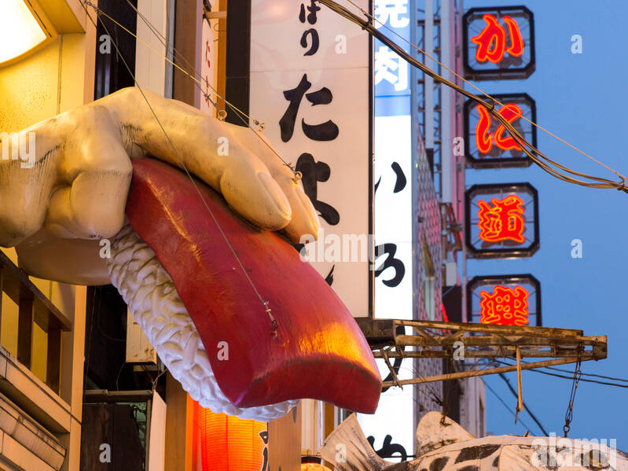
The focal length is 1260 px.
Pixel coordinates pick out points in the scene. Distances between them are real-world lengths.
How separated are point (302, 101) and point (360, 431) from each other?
4.73 metres

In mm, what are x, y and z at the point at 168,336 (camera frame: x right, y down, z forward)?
(-803, 556, 6944)

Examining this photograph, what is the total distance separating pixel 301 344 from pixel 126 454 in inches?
182

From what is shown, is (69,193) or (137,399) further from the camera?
(137,399)

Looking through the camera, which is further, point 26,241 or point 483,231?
point 483,231

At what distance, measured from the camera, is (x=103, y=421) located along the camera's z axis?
35.4 feet

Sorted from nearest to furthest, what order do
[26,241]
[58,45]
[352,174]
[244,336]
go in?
[244,336], [26,241], [58,45], [352,174]

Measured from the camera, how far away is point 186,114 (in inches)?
299

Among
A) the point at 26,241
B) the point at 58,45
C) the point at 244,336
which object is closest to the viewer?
the point at 244,336

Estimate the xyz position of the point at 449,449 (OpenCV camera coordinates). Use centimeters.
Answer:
(117, 184, 1072)

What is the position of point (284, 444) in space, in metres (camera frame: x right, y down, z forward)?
(-0.40, 2.84, 16.96)

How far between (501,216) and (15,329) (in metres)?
23.5

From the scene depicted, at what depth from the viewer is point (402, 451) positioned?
87.3ft

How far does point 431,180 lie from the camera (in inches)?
2397

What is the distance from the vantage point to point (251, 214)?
713 cm

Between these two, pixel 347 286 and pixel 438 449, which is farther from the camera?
pixel 347 286

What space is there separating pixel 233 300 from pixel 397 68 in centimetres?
3091

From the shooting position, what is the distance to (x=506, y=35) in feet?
110

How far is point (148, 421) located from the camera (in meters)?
10.9

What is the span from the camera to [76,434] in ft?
34.3

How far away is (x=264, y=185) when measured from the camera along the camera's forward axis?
23.7 feet

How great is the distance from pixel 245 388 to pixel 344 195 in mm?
8363

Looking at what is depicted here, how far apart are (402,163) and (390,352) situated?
2053 centimetres
